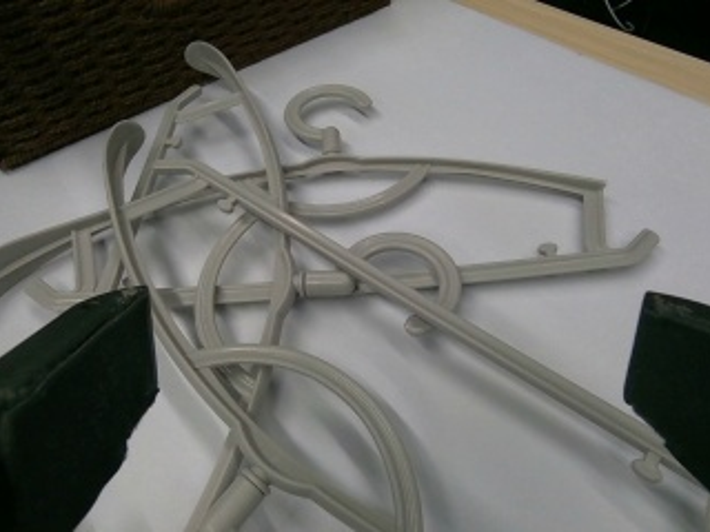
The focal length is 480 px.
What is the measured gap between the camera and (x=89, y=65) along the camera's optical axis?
336 millimetres

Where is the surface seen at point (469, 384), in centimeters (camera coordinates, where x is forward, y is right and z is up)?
(22.8, 5.3, -5.6)

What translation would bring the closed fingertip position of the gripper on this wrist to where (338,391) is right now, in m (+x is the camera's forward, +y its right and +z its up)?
(0.095, -0.013, -0.047)

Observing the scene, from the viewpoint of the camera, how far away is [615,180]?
12.06 inches

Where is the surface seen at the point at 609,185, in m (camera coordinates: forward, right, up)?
(0.305, 0.158, 0.051)

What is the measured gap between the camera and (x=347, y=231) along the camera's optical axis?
0.29 m

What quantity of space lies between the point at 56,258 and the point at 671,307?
0.31m

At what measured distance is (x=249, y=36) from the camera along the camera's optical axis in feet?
1.30

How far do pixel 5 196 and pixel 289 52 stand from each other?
0.25 meters

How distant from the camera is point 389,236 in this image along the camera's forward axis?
0.873ft

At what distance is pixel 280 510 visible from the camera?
19.8 centimetres

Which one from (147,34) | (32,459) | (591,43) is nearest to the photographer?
(32,459)

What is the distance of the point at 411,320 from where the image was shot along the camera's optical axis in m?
0.24

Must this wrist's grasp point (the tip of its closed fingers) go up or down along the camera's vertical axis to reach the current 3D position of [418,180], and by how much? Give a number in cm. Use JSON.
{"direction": "up", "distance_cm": 6.0}

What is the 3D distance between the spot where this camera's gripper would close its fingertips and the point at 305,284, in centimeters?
13.7

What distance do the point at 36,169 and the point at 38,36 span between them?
0.09 m

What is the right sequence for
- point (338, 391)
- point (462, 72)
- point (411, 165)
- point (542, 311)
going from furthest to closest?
point (462, 72) → point (411, 165) → point (542, 311) → point (338, 391)

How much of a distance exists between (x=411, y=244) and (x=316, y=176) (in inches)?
3.68

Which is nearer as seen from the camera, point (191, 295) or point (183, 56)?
point (191, 295)

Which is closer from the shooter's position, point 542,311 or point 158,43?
point 542,311

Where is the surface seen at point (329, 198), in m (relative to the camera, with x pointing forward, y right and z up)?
(0.308, -0.017, 0.043)

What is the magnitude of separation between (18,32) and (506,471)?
379 mm

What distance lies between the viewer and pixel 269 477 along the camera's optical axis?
0.19m

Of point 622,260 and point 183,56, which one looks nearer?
point 622,260

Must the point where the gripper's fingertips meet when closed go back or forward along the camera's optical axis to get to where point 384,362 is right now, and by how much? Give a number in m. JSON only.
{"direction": "forward", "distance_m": 0.124}

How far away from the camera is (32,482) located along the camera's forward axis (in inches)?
2.23

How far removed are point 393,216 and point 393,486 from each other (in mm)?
156
